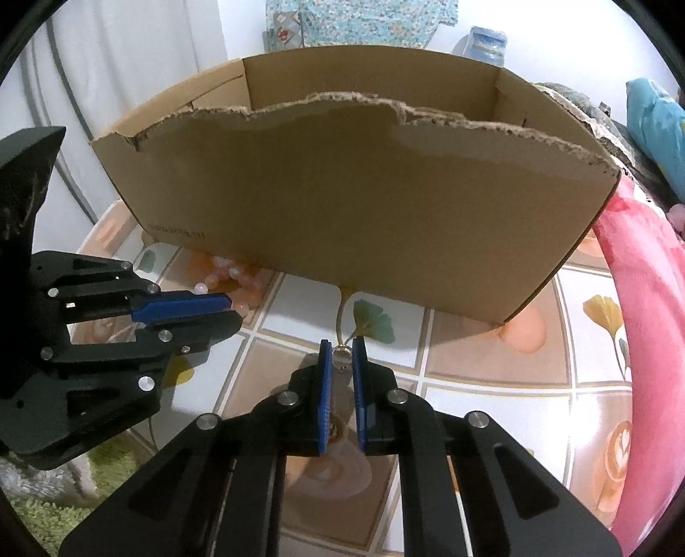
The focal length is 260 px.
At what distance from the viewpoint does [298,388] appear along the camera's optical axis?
86 millimetres

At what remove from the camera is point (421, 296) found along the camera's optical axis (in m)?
0.141

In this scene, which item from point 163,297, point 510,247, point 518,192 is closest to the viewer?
point 518,192

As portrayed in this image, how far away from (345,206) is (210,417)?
0.301 feet

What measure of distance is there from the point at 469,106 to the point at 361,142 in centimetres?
22.5

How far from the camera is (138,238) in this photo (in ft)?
0.667

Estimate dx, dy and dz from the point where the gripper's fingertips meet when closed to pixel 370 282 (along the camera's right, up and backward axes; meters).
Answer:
(0.016, 0.037, -0.015)

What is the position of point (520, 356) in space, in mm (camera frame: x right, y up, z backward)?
(105, -42, -122)

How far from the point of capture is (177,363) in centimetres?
13.5

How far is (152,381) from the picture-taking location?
78 mm

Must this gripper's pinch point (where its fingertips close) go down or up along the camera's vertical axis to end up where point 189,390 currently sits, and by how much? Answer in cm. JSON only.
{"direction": "down", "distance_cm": 2.5}

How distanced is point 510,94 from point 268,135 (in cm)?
20.6

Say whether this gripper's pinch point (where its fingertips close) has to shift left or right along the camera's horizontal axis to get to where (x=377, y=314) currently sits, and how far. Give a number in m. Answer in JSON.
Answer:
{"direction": "right", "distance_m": 0.021}

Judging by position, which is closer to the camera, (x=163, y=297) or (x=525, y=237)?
(x=525, y=237)

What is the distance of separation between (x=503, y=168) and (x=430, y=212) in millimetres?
33

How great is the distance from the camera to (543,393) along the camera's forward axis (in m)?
0.105

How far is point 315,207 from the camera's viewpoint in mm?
109

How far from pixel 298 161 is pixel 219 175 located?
0.045 meters

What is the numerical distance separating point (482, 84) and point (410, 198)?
220 mm

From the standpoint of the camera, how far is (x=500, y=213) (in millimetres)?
79

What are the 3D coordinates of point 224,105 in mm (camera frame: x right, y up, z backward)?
(-130, 203, -229)

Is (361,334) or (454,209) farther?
(361,334)

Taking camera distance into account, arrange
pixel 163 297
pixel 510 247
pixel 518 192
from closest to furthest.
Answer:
pixel 518 192 → pixel 510 247 → pixel 163 297

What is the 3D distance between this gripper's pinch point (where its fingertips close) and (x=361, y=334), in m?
0.019

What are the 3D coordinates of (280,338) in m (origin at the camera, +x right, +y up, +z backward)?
(-0.033, -0.031, -0.143)

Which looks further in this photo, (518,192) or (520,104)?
(520,104)

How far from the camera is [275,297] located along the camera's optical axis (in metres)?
0.158
